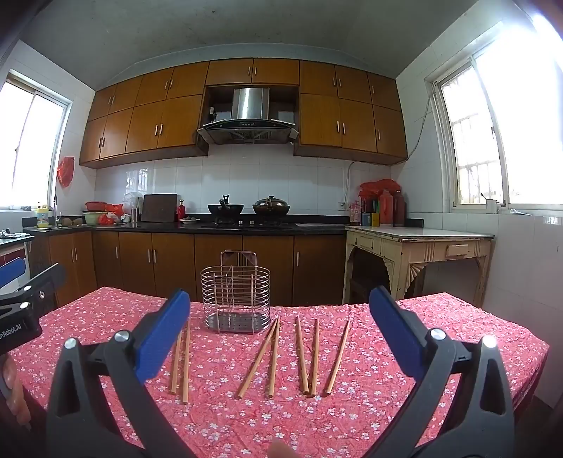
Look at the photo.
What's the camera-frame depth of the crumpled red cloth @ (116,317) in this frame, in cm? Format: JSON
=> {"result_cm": 37.9}
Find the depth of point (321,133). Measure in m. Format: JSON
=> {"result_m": 1.702}
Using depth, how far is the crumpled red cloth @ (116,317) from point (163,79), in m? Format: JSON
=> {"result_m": 2.250}
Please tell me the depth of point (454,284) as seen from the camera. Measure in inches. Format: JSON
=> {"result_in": 46.7}
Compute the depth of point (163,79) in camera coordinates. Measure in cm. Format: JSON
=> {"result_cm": 155.9}
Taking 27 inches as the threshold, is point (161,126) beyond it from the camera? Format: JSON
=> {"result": true}
